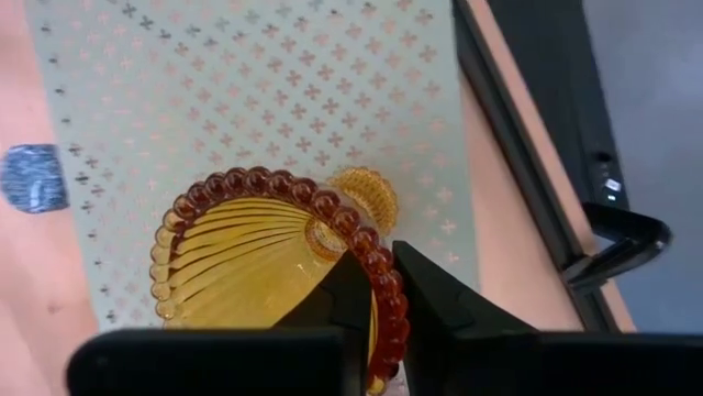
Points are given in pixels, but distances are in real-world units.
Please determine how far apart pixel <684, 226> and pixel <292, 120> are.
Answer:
53.1 inches.
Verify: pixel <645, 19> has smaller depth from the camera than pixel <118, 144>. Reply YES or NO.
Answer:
NO.
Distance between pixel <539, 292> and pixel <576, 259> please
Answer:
1.7 inches.
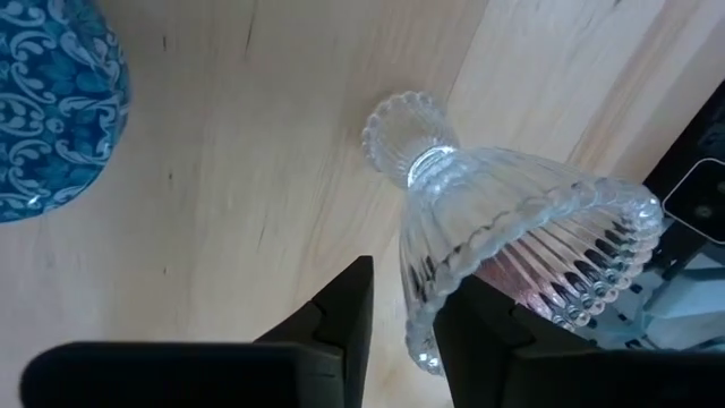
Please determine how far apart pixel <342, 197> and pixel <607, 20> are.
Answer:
5.8 inches.
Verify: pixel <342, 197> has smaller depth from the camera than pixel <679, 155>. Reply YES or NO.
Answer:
YES.
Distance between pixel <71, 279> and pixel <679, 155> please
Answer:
13.9 inches.
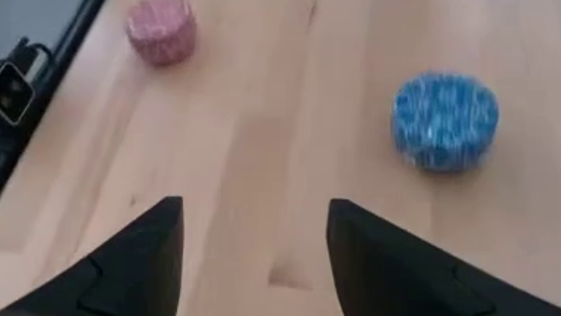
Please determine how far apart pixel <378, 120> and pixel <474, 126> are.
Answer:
2.9 inches.
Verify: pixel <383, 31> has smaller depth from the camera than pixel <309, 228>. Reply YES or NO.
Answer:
NO.
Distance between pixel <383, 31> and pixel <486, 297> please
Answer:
14.5 inches.
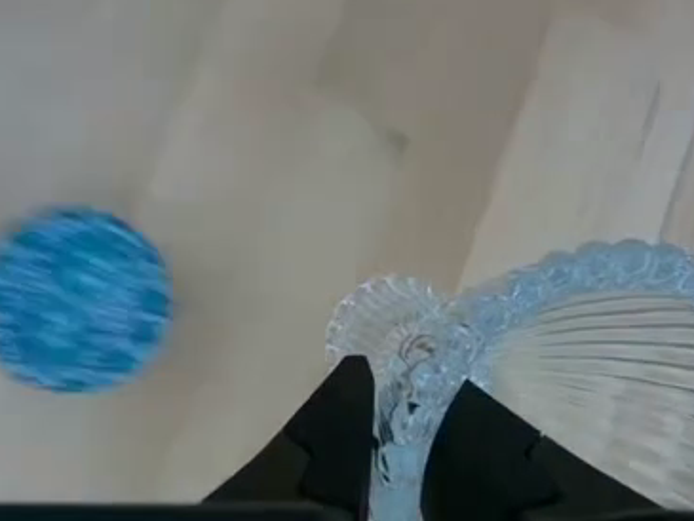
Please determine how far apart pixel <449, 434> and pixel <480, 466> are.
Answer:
0.4 inches.
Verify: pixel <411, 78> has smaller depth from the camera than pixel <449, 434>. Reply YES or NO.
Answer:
NO.
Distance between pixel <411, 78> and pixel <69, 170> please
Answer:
5.9 inches.
